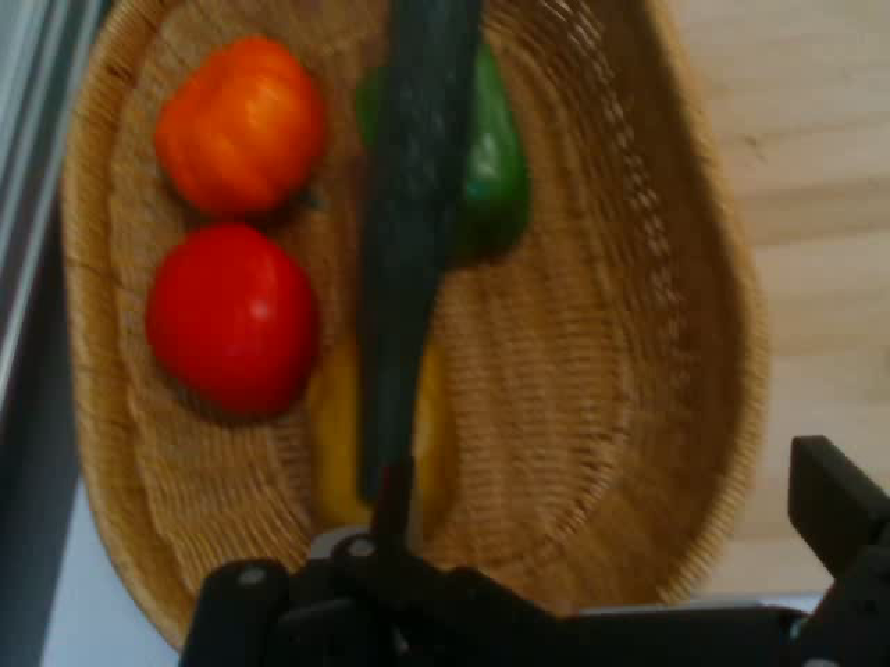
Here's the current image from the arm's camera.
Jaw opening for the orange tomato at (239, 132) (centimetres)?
Approx. 7.5 centimetres

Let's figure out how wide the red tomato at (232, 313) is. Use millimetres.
Approx. 73 millimetres

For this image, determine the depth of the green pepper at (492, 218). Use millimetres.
Approx. 343 millimetres

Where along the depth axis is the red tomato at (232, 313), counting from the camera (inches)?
Approx. 13.0 inches

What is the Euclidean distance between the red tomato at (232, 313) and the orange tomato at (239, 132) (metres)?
Approx. 0.077 metres

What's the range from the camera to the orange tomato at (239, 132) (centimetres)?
Approx. 34.9 centimetres

